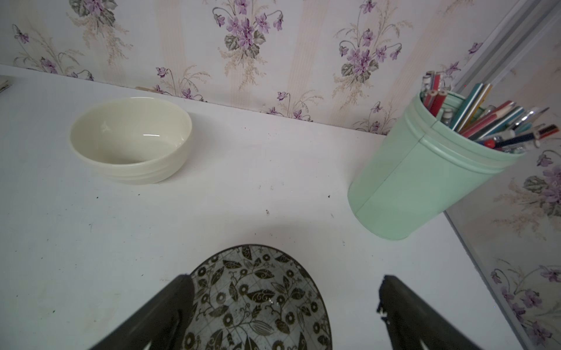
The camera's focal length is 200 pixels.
(1) State the up/down offset of the pencil cup from the gripper's pointing line in the end effector's frame. I need it in cm. Use a full sentence.
Solution: The end-effector-frame vertical offset from the gripper line to the pencil cup comes out to 0.9 cm up.
(2) How far does the floral bowl near 258,304 sit from the gripper fingertips (cm)? Use a full sentence.
Solution: The gap from the gripper tips to the floral bowl near 258,304 is around 11.2 cm.
(3) 10 cm forward along the gripper axis — would that still leave it short of the cream-white bowl near 129,136? Answer yes or no.
Solution: yes
(4) To point the jaws dead-on at the cream-white bowl near 129,136, how much should they move horizontally and vertically in the end effector's frame (cm)? Use a full sentence.
Solution: You point straight at the cream-white bowl near 129,136 after moving 21.3 cm left and 1.0 cm up.
(5) Estimate how far the pencil cup sits to the left or right of the gripper tips. I need it in cm. Use a full sentence.
Solution: The sideways correction needed to align the end effector with the pencil cup is 13.8 cm right.
(6) Given the gripper's current pointing direction, how far ahead of the fingertips is the pencil cup (cm)? Use a full sentence.
Solution: The fingertips would come level with the pencil cup after a forward move of 11.1 cm.
